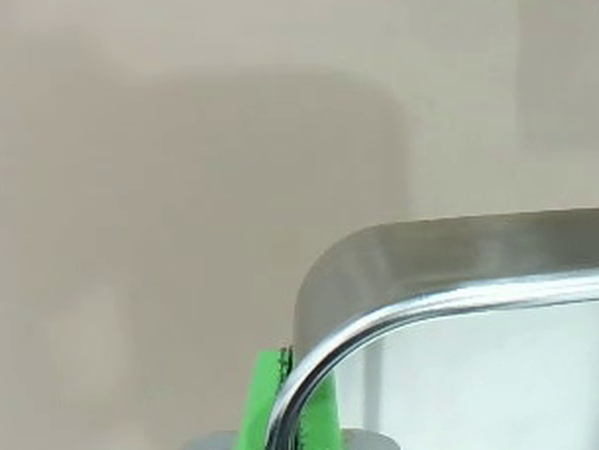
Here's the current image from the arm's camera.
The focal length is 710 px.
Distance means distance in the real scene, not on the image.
* **the spot at pixel (207, 376) to the spot at pixel (173, 378) straight line:** 0.017m
* **the spot at pixel (295, 435) camera distance:** 0.119m
* **the spot at pixel (207, 376) camera depth:** 0.345m
* **the spot at pixel (173, 378) vs the spot at pixel (108, 20) closest:** the spot at pixel (108, 20)
* **the spot at pixel (108, 20)–the spot at pixel (295, 435) distance:** 0.232m
